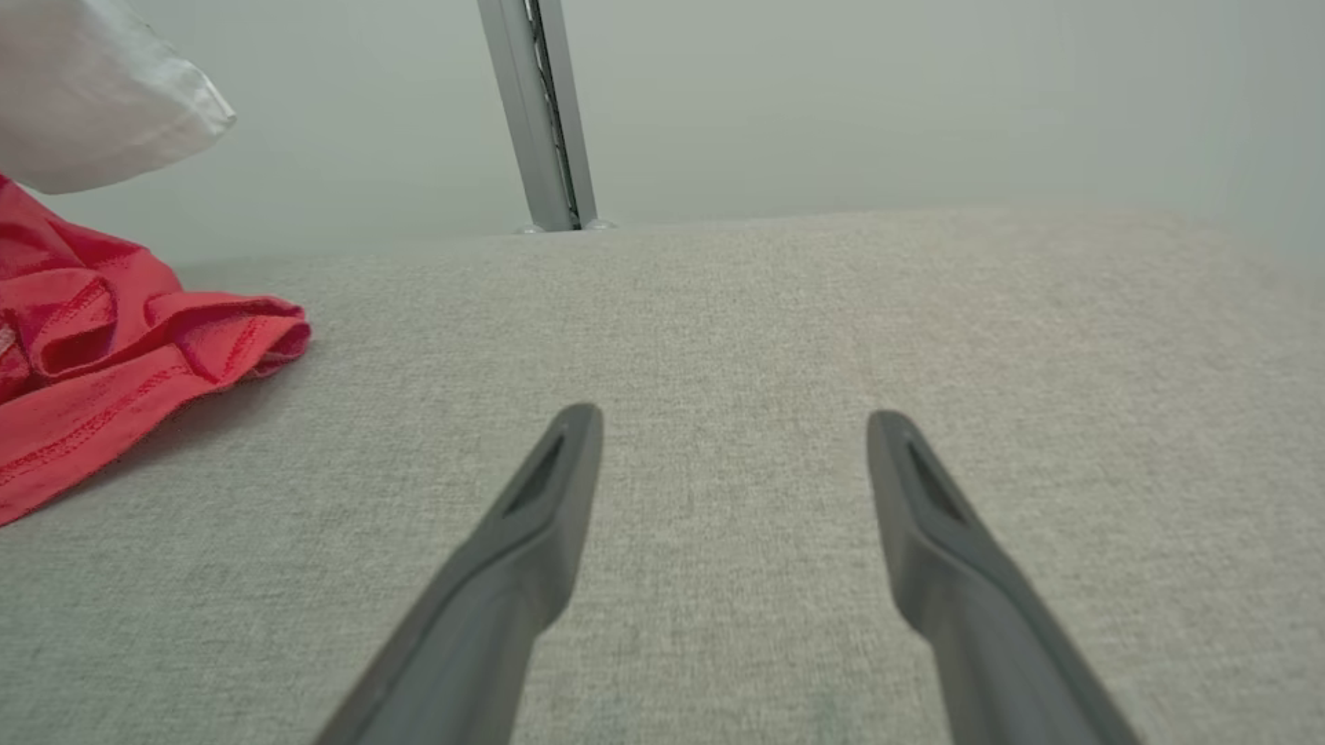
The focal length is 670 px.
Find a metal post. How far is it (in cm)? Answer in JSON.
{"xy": [526, 69], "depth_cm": 56.2}
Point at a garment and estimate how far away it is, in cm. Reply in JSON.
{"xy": [15, 343], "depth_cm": 21.0}
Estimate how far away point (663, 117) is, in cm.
58.5
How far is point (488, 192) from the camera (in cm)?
62.0
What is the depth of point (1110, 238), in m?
0.323
